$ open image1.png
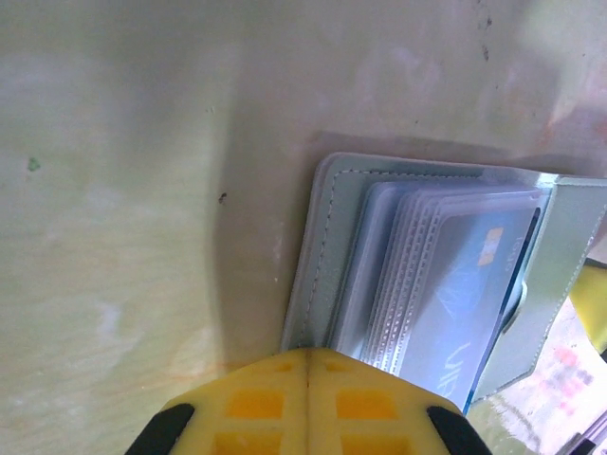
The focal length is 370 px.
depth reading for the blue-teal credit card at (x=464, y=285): 4.2 in.
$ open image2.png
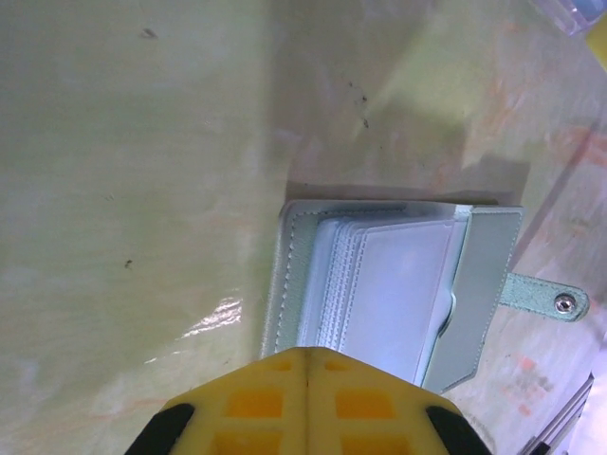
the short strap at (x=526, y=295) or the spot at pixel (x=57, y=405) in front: The spot at pixel (x=57, y=405).
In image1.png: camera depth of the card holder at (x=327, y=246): 3.3 in.
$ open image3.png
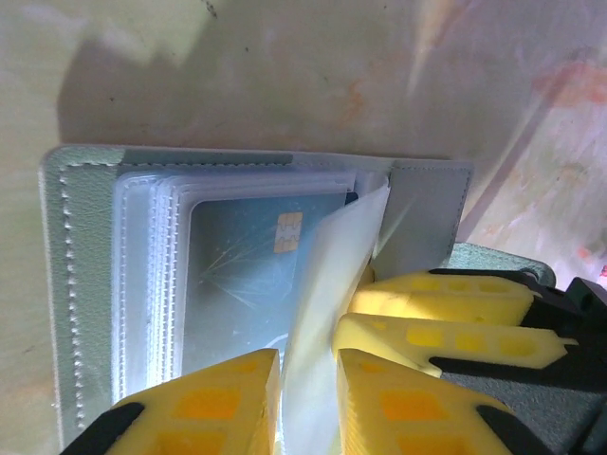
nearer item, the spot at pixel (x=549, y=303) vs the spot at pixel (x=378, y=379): The spot at pixel (x=378, y=379).
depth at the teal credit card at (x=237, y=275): 3.6 in.
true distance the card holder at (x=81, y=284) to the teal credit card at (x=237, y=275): 1.3 in.
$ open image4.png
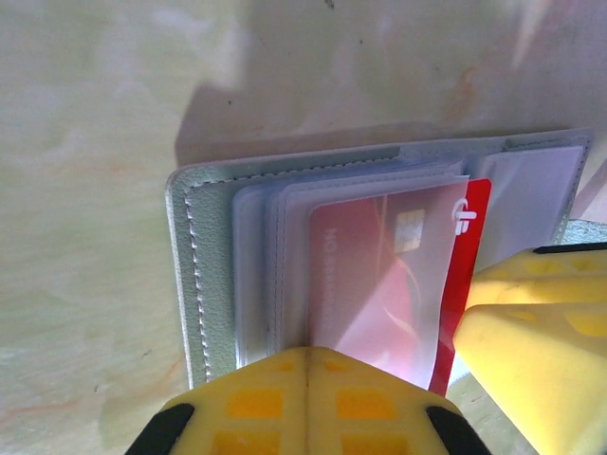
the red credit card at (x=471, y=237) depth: 4.3 in.
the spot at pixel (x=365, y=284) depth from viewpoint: 3.8 in.
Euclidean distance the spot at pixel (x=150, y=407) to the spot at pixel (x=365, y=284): 2.4 in.
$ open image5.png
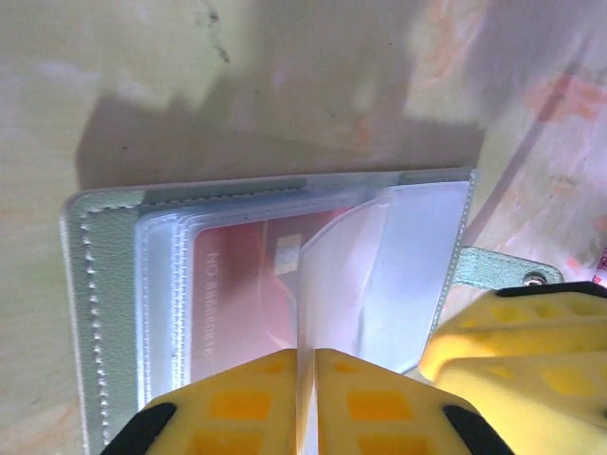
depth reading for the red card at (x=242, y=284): 3.6 in.
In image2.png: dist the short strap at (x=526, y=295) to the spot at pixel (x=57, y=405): 9.1 in.
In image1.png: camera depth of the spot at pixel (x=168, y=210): 2.5 in.
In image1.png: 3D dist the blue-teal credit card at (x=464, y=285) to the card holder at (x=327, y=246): 1.9 in.
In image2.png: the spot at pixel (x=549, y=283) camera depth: 8.4 in.
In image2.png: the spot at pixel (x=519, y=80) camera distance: 6.7 in.
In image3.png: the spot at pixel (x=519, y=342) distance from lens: 4.0 in.
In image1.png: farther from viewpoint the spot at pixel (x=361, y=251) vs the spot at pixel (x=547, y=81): The spot at pixel (x=547, y=81).
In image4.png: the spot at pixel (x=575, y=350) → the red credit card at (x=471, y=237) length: 1.5 in.
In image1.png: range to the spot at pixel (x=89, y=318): 2.4 in.
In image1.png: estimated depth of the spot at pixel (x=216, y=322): 3.0 in.
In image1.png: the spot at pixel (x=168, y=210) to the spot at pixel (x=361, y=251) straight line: 1.8 in.
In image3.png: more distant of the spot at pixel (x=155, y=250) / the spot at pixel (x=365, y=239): The spot at pixel (x=365, y=239).
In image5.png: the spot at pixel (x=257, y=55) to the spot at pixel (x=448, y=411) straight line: 3.2 in.
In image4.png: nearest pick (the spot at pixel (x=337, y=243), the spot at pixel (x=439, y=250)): The spot at pixel (x=337, y=243).
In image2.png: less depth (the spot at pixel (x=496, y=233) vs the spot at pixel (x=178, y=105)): The spot at pixel (x=178, y=105).
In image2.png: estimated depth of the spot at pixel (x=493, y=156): 6.9 in.
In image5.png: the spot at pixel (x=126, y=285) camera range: 3.0 in.
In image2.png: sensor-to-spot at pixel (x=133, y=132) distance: 3.0 in.
